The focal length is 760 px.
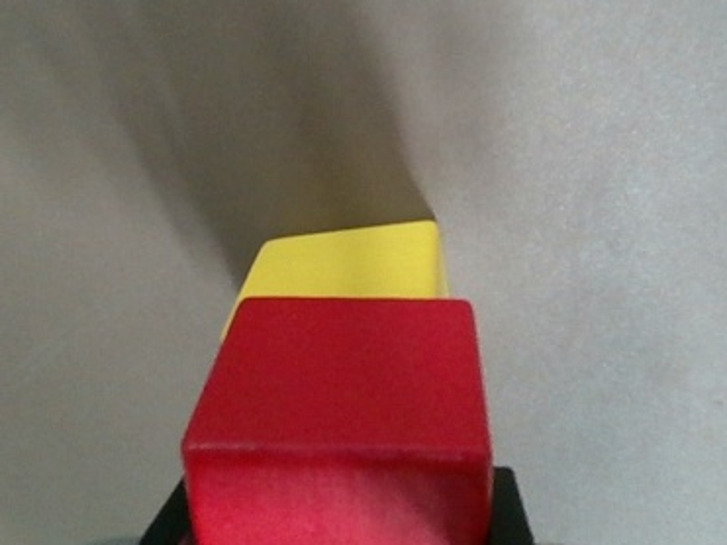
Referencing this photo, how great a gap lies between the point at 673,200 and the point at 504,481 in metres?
0.096

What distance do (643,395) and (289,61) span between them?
0.145 meters

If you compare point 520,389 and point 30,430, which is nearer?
point 520,389

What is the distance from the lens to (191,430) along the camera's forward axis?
129 millimetres

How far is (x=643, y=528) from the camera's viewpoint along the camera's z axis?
0.848ft

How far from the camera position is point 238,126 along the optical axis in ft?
0.666

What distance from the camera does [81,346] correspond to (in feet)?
0.804

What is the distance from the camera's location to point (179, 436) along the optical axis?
0.260m

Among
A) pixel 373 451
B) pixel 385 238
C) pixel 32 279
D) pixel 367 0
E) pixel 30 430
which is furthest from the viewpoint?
pixel 30 430

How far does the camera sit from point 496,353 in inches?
9.04

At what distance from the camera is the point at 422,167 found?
203 mm

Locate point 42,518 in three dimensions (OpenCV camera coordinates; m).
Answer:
(-0.118, 0.090, 0.286)

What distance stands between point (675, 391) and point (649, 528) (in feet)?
0.193

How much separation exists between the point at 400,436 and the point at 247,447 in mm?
25

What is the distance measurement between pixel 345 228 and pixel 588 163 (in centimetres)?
6.9

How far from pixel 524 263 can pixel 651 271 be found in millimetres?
36

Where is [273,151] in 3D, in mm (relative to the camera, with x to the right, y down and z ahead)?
(-24, -33, 206)

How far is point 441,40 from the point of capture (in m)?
0.186

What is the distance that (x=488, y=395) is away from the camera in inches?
9.33

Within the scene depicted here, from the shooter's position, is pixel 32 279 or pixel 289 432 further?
pixel 32 279

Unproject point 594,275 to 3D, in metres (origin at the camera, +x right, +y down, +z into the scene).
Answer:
(0.066, 0.001, 0.213)

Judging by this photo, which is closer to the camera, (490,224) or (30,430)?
(490,224)

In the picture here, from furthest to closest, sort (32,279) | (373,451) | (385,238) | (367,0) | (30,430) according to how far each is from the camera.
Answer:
(30,430) → (32,279) → (385,238) → (367,0) → (373,451)
